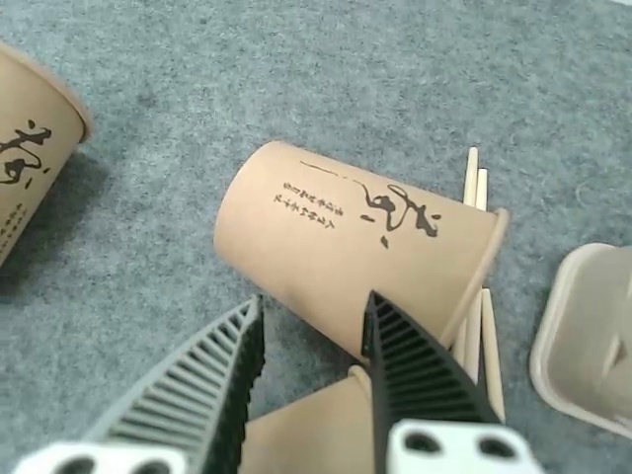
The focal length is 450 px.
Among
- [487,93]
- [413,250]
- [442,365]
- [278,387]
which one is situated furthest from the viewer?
[487,93]

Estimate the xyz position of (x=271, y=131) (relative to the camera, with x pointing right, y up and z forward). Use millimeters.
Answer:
(-19, 54, 233)

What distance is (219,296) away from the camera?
0.196 metres

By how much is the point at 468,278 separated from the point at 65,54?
23.6cm

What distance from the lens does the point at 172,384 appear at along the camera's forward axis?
0.093 metres

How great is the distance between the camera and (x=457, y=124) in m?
0.241

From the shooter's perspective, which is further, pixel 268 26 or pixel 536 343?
pixel 268 26

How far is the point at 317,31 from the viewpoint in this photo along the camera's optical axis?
0.861 ft

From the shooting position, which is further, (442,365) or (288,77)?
(288,77)

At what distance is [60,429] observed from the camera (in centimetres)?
17.4

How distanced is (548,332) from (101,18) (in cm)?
27.8

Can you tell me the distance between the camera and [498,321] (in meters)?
0.200

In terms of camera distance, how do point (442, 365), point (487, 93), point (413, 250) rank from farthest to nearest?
point (487, 93), point (413, 250), point (442, 365)

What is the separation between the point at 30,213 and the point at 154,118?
8.0 centimetres

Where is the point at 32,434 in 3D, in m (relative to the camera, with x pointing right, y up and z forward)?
(-0.106, -0.077, 0.172)

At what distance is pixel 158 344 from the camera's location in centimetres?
18.7

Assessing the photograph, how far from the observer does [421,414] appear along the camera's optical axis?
8.0 centimetres

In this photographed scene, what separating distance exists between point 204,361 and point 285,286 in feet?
0.181

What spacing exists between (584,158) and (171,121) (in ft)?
0.707

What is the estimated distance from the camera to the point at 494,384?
0.589 ft

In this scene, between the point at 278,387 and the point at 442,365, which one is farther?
the point at 278,387

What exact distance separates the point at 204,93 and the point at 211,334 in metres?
0.166

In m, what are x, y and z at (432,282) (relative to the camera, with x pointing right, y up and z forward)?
(0.035, -0.013, 0.127)
